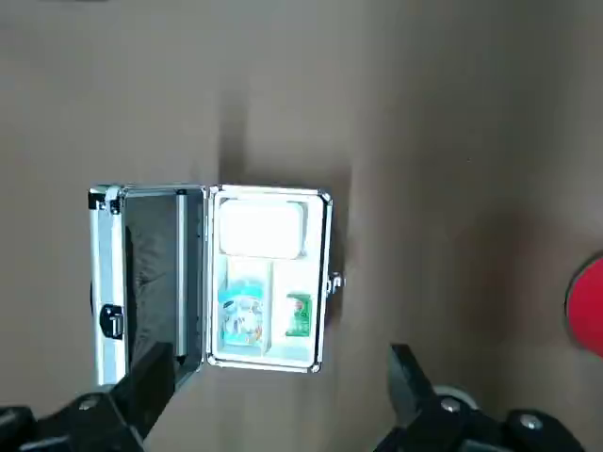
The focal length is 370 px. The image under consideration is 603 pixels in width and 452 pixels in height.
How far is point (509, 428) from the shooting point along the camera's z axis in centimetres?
9.0

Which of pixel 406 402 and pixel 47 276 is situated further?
pixel 47 276

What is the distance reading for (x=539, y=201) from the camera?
22.56 inches

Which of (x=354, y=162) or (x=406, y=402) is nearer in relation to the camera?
(x=406, y=402)

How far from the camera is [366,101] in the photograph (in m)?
0.565

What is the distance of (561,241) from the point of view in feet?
1.903

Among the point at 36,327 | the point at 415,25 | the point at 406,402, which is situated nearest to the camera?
the point at 406,402

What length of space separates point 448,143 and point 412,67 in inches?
5.11

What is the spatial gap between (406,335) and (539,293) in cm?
22.6

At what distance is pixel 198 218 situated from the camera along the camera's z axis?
0.476 metres

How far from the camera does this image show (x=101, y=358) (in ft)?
1.121

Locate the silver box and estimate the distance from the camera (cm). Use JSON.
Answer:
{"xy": [267, 275], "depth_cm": 51.2}

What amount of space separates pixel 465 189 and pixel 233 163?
14.68 inches

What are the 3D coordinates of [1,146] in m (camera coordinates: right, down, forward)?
(-0.502, -0.141, 0.603)

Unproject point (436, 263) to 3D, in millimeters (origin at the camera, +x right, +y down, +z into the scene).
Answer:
(218, 52, 595)

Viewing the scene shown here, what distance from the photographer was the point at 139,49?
1.875 feet

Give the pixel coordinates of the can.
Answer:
(590, 307)

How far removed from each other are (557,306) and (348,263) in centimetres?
35.1

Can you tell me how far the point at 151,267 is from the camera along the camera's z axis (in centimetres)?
41.5
